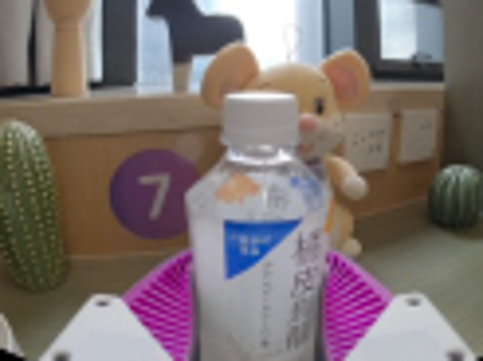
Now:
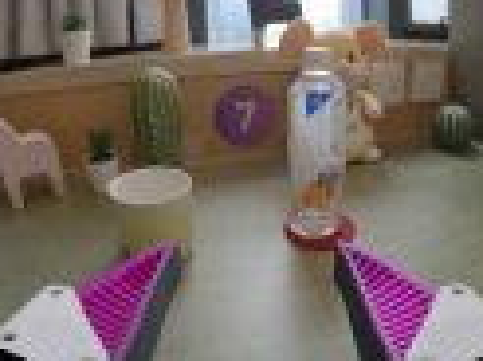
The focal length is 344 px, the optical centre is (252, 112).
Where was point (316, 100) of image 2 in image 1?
[247, 238]
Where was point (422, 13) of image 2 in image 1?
[391, 51]
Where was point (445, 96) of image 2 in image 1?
[441, 151]
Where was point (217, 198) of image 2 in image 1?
hidden
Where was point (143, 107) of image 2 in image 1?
out of view
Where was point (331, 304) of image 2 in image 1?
out of view
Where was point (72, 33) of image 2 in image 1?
out of view
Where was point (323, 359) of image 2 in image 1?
out of view
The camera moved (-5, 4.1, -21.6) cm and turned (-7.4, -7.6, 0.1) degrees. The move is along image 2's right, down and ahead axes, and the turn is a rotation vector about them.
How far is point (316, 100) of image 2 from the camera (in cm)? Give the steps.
Same point in image 1: (247, 238)
Lens distortion: too large to triangulate
Estimated depth ≈ 33.8 cm
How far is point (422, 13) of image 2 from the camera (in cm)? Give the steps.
Same point in image 1: (391, 51)
Lens distortion: too large to triangulate
Estimated depth ≈ 131.4 cm
